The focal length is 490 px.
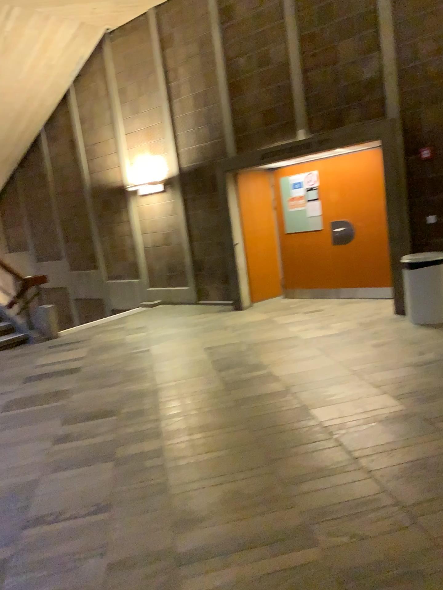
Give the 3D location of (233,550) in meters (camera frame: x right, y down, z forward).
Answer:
(0.05, 1.14, 2.13)

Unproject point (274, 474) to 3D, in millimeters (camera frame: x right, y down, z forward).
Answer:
(298, 1028, 2703)

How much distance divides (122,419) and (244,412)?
95cm

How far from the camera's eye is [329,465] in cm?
273

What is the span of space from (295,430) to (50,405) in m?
2.22

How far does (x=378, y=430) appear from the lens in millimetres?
3057

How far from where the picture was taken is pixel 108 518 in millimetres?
2486

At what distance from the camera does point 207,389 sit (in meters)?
4.17

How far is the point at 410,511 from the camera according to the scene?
2.25 metres

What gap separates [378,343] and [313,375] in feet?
3.44

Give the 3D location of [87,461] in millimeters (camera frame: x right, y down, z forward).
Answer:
(-855, 1111, 3154)

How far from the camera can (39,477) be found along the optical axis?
301 cm

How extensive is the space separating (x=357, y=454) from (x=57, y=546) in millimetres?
1655

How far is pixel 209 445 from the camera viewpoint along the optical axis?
3.16 m

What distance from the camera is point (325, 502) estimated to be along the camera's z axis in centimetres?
239

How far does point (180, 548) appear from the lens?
7.20 ft
